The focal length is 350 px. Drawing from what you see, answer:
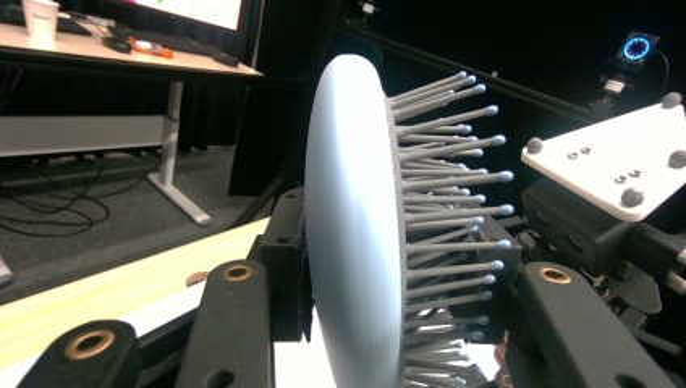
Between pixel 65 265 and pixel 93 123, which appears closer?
pixel 65 265

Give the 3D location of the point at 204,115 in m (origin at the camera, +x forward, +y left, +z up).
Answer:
(2.162, 0.855, 0.485)

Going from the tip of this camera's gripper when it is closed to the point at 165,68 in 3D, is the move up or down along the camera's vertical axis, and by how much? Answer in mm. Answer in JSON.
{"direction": "up", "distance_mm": 369}

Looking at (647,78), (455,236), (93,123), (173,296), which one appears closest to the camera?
(455,236)

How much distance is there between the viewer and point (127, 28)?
4.325ft

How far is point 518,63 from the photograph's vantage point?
1098mm

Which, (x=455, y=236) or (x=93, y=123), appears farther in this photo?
(x=93, y=123)

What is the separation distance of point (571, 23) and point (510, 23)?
16.8 cm

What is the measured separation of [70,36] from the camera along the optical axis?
1020 mm

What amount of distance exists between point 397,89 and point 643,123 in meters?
1.237

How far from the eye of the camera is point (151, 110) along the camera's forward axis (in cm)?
162.4

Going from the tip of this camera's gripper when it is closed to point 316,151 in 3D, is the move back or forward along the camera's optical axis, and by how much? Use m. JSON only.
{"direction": "back", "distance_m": 0.045}

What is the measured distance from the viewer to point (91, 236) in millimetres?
1356

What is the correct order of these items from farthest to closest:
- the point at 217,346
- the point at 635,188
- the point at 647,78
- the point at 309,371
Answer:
1. the point at 647,78
2. the point at 309,371
3. the point at 635,188
4. the point at 217,346

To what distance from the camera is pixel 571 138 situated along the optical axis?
0.518ft

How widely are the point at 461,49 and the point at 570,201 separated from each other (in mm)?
1190

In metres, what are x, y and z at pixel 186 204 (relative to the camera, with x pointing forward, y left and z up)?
(1.679, 0.749, -0.050)

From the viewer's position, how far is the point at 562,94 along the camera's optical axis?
1047mm

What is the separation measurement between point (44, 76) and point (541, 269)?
1.731 meters

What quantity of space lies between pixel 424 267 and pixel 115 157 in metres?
2.211

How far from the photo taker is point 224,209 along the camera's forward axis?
1797mm

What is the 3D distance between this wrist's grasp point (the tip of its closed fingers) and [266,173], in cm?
160.4

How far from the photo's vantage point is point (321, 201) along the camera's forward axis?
6.6 cm

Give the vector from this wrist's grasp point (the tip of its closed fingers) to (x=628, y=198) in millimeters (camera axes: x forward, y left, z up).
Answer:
(8, -90, 6)

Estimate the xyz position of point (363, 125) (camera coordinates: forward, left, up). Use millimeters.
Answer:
(67, -4, 13)

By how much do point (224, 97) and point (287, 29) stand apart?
0.973 meters

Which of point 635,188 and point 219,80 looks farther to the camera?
point 219,80
